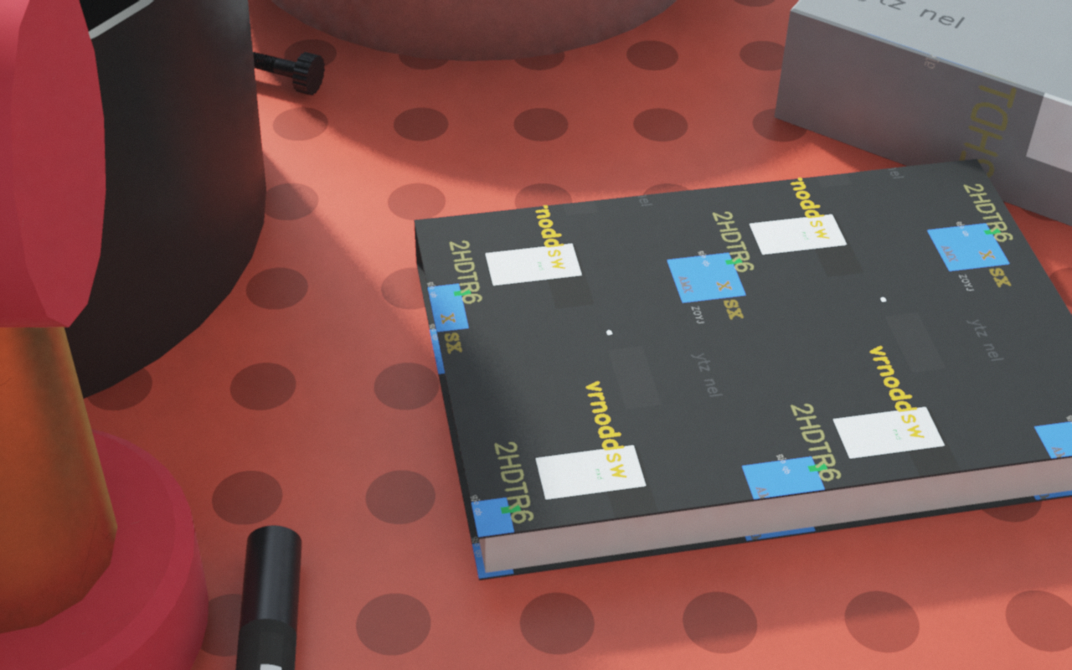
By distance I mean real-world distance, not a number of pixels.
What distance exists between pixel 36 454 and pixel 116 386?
13.4 centimetres

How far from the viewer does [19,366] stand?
31.8cm

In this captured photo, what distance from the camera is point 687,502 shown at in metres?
0.415

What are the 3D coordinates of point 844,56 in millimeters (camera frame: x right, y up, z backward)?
(102, 92, -530)

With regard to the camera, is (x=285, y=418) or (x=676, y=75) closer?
(x=285, y=418)

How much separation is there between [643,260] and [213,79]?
13.6 centimetres

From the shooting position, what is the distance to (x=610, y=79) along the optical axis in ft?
1.896

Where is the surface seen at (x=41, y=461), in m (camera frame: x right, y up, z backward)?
(-0.104, -0.027, -0.336)

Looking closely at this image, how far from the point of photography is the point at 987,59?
51.1cm

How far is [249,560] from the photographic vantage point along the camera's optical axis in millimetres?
407

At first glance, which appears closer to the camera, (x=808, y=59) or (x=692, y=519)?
(x=692, y=519)

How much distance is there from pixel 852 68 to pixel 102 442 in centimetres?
27.5

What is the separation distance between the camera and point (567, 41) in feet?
1.909

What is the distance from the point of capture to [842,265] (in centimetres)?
48.1

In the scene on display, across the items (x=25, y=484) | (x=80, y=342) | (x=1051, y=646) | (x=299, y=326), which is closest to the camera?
(x=25, y=484)

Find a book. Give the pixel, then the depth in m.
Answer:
(744, 364), 0.451 m

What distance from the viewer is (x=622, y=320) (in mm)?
463

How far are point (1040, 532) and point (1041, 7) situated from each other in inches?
7.61

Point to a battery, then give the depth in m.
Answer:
[270,600], 0.396 m
